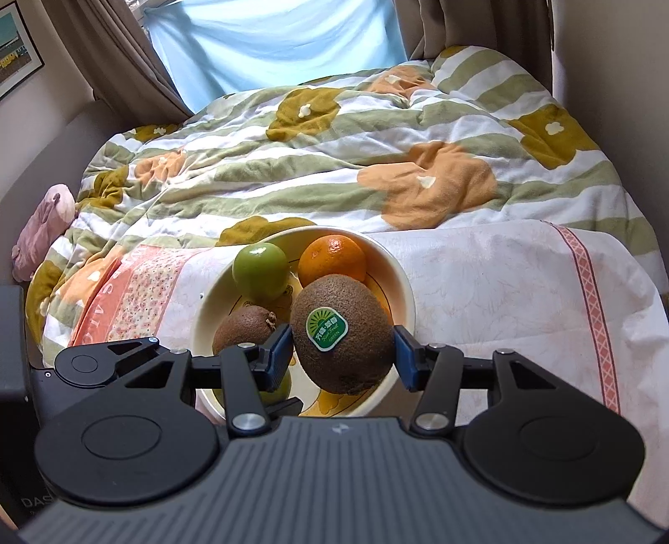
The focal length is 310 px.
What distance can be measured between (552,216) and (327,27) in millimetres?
1215

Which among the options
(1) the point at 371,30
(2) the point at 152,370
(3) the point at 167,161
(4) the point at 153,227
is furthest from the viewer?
(1) the point at 371,30

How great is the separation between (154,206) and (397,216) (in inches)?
30.60

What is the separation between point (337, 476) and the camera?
0.04 meters

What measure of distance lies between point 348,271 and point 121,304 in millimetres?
352

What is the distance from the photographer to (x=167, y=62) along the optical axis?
1209 mm

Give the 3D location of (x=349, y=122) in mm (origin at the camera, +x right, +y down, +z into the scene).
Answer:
(27, -339, 735)

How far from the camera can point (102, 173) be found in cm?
101.3

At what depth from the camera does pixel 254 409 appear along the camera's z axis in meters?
0.06

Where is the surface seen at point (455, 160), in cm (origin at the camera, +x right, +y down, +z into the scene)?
(24.2, -20.1, 59.4)

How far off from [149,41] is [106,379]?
1638 mm

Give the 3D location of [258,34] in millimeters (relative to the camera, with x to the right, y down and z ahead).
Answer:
(-367, -1022, 1131)

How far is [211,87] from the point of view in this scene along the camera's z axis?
4.422ft

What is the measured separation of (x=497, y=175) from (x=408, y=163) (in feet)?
0.65

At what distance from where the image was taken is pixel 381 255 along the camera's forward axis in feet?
0.85

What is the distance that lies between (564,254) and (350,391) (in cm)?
24.0

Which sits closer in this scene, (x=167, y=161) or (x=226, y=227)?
(x=226, y=227)

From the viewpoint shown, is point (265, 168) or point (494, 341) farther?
point (265, 168)

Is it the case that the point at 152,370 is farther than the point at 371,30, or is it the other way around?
the point at 371,30

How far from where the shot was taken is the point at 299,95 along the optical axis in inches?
35.38

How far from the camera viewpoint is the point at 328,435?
0.172 feet

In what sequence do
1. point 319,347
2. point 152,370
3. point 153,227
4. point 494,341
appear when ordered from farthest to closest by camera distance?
point 153,227 > point 494,341 > point 319,347 > point 152,370

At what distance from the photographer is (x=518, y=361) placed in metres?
0.08
